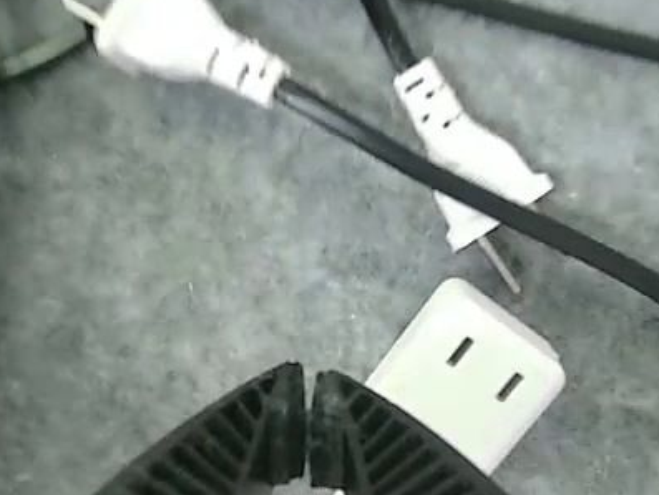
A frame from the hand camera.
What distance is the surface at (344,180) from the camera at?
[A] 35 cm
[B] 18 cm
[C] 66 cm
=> [B] 18 cm
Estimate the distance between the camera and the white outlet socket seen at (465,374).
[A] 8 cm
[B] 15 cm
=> [B] 15 cm
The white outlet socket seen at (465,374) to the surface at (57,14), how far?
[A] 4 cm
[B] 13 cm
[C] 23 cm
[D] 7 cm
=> [B] 13 cm
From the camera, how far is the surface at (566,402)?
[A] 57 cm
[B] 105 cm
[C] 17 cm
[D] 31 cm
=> [C] 17 cm
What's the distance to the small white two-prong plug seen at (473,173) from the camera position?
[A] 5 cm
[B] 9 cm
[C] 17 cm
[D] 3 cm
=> [C] 17 cm
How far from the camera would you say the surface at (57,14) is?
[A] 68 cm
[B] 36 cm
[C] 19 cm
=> [C] 19 cm
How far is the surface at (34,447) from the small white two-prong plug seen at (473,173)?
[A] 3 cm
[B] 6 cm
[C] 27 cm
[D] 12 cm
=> [D] 12 cm
